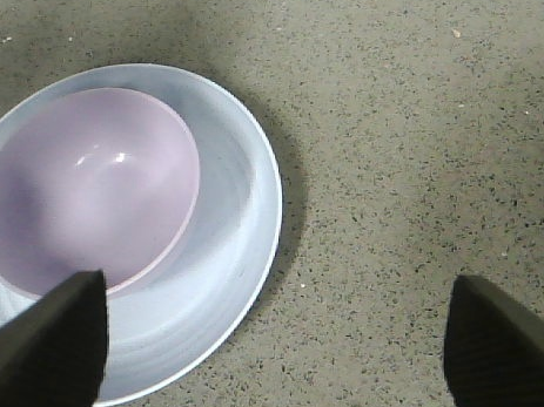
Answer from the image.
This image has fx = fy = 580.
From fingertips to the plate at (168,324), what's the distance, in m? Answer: roughly 0.242m
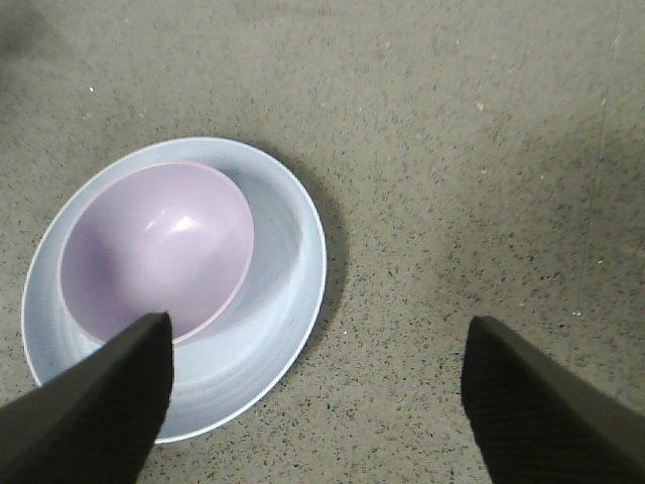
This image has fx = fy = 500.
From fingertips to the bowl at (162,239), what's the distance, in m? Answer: roughly 0.301m
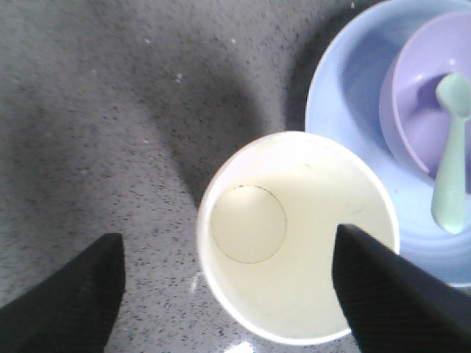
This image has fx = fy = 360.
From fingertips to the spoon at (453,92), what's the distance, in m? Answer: roughly 0.261m
